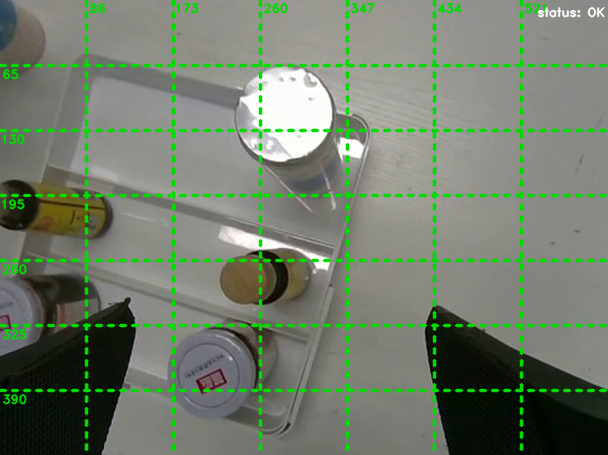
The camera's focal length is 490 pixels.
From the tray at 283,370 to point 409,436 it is 12.4 cm.
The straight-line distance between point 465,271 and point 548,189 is 9.6 cm.
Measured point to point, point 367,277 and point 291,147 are 18.1 cm apart.
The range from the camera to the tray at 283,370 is 42.4 cm.
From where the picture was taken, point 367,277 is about 42.7 cm away.
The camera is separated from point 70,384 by 10.6 cm.
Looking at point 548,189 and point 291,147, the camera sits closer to point 291,147.
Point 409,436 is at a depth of 41.6 cm.
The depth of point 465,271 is 41.8 cm.
